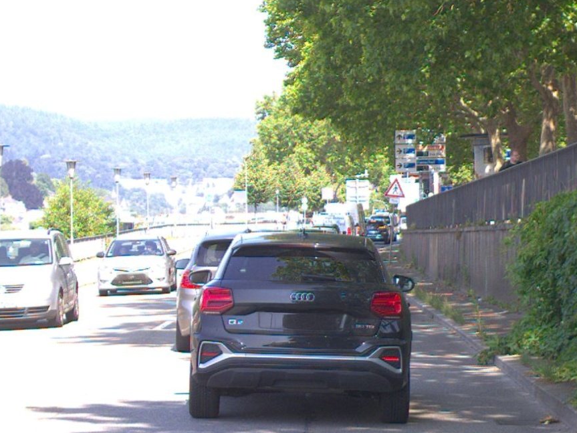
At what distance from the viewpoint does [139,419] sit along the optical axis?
60.8 ft

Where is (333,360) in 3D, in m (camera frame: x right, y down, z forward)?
(0.34, 1.10, 17.66)

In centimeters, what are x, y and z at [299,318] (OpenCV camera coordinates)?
(9, 78, 1771)

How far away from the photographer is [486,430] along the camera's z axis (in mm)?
18197

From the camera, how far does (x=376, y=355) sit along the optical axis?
57.8 feet

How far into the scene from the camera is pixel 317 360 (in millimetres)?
17611

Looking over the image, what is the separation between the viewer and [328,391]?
17.8m

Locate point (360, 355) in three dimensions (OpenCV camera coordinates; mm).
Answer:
(556, 1060, 17588)

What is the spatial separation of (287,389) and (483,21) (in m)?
31.0

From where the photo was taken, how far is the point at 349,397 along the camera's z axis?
17.8m

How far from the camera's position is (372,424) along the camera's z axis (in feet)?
61.1

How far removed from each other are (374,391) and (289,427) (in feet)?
2.65

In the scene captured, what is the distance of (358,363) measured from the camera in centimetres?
1762

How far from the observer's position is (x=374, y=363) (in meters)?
17.6
